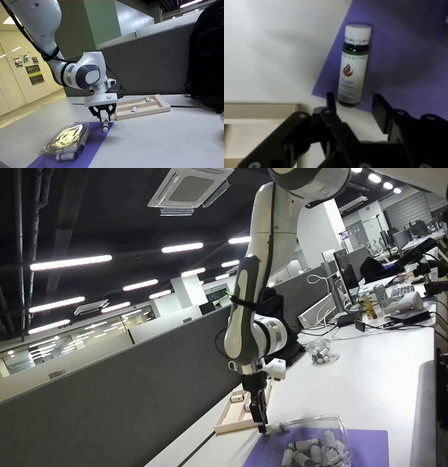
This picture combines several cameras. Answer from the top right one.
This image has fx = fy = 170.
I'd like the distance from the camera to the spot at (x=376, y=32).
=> 16.4 cm
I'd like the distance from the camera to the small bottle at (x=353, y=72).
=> 16.1 cm
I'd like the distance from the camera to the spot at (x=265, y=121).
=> 16.3 cm
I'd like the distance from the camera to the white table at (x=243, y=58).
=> 15.6 cm
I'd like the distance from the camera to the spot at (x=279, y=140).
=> 9.0 cm
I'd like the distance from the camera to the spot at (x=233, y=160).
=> 21.1 cm
